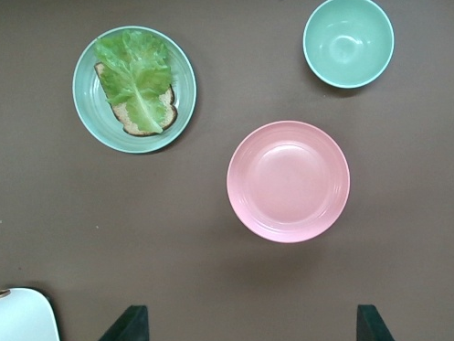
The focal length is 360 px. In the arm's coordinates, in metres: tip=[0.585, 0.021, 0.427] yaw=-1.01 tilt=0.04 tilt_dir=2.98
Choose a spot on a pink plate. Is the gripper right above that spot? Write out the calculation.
Pink plate: pixel (288, 179)
Going straight down, the gripper lands at: (277, 186)
Offset right in the image ≈ 0.019 m
Offset up in the image ≈ 0.011 m
Image right, in the arm's axes = (cos(yaw), sin(yaw)) = (cos(-1.01), sin(-1.01)) = (0.532, -0.847)
Image up, in the arm's axes = (-sin(yaw), cos(yaw)) = (0.847, 0.532)
Move = offset right × image right + offset up × image up = 0.019 × (0.532, -0.847) + 0.011 × (0.847, 0.532) = (0.019, -0.010) m
Goal = tip + move = (0.585, 0.021) + (0.019, -0.010) = (0.604, 0.011) m
Length of the move = √(0.019² + (-0.010)²) = 0.021 m
Lined up (within 0.02 m)? 0.021 ≥ 0.02, so no
